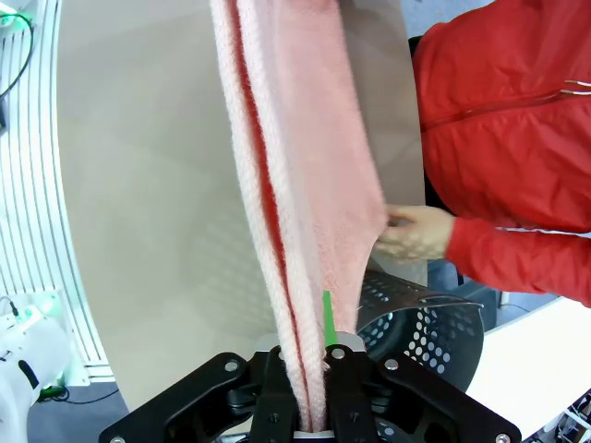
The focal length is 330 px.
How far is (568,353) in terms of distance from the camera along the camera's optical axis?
2.571 feet

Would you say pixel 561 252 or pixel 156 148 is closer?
pixel 561 252

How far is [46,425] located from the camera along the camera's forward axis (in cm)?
133.4

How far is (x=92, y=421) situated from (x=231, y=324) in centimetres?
164.6

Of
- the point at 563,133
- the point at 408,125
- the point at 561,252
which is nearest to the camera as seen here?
the point at 563,133

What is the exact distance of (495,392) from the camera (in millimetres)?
717

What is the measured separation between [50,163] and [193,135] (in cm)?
35.5

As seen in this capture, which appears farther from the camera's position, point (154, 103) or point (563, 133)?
point (154, 103)

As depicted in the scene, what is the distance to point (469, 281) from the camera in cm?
131.7

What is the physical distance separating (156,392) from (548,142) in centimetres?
71.4

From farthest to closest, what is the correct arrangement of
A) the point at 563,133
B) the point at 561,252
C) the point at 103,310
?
the point at 103,310 → the point at 561,252 → the point at 563,133

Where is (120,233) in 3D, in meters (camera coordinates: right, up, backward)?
(-0.270, -0.009, -0.463)

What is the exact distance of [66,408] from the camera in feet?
4.44

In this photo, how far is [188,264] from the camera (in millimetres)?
493

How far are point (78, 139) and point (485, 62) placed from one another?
602 mm

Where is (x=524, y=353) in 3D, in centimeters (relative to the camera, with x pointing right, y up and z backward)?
(62.4, -34.4, -71.6)

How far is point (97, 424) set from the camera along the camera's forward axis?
55.30 inches

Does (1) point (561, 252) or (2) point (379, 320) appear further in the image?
(2) point (379, 320)

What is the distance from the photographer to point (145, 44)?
0.42m

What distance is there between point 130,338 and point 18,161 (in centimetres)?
45.1

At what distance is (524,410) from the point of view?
781 millimetres

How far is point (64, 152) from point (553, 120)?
673 millimetres

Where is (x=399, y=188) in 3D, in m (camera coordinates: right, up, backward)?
(0.173, 0.067, -0.544)
